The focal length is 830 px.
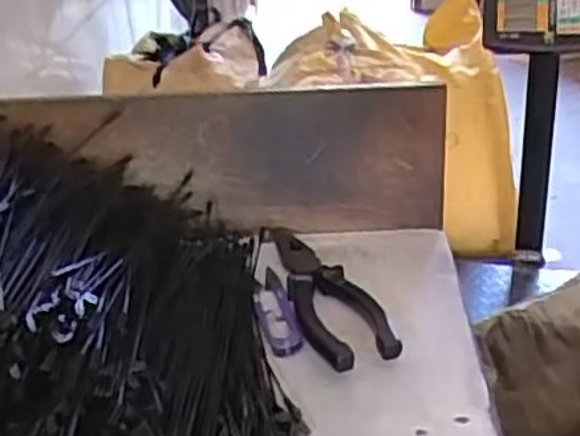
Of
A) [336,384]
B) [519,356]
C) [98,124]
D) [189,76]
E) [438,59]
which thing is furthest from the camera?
[438,59]

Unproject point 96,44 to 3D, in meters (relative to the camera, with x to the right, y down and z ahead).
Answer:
(-0.519, -0.464, 2.243)

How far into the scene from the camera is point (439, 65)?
7.217 ft

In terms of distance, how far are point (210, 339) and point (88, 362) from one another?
86 millimetres

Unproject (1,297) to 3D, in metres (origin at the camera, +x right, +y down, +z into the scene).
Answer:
(-0.147, 0.040, 0.433)

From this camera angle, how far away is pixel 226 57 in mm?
1670

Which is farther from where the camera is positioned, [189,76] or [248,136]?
[189,76]

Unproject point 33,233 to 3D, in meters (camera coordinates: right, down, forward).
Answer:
(-0.154, 0.009, 0.507)

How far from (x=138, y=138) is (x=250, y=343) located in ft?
0.653

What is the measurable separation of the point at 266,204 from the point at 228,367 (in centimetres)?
18.9

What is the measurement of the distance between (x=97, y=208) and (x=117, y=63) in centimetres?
104.3

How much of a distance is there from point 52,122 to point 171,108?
8.8cm

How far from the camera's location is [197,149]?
2.025 feet

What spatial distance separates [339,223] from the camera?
2.091 ft

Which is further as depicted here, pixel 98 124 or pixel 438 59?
pixel 438 59

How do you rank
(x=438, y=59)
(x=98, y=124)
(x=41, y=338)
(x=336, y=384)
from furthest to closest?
(x=438, y=59)
(x=98, y=124)
(x=336, y=384)
(x=41, y=338)

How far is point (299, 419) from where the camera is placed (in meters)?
0.444

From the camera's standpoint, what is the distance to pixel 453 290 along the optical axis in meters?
0.553

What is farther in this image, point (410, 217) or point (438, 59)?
point (438, 59)

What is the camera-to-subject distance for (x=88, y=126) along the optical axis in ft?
1.990

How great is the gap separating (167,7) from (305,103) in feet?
7.614

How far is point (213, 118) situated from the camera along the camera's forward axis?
60.6cm

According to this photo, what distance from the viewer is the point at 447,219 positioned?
2.163 metres
